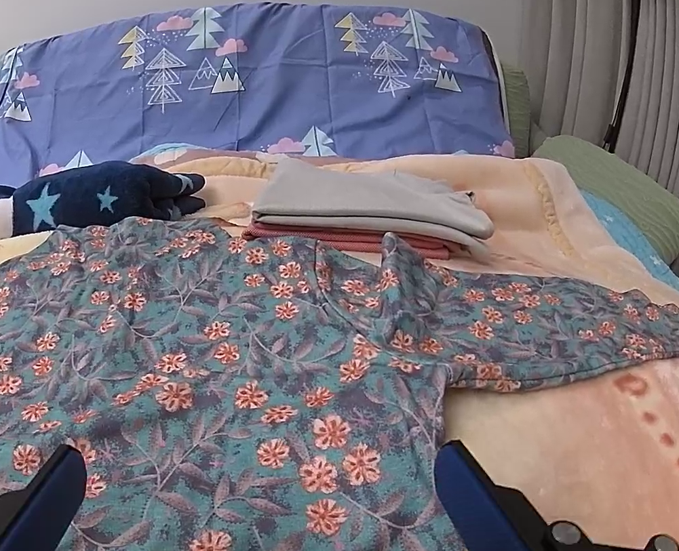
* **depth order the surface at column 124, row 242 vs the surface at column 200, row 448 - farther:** surface at column 124, row 242
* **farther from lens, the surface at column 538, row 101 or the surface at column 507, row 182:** surface at column 538, row 101
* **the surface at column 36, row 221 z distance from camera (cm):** 39.3
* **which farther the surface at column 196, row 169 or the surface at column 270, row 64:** surface at column 270, row 64
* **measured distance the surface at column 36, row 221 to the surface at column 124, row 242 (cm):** 15.2
